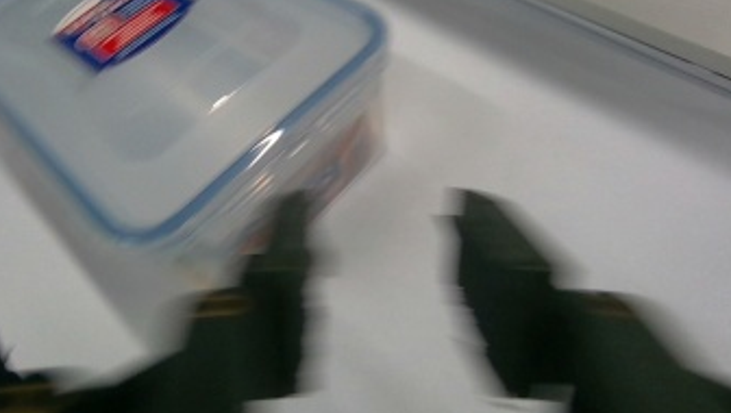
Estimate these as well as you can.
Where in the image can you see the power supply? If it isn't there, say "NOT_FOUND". NOT_FOUND
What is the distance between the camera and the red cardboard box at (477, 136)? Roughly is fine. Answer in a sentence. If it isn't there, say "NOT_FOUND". NOT_FOUND
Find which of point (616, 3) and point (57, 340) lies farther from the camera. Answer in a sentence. Point (616, 3) is further away.
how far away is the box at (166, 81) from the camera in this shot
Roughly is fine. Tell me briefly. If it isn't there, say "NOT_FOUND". About 16 cm from the camera.
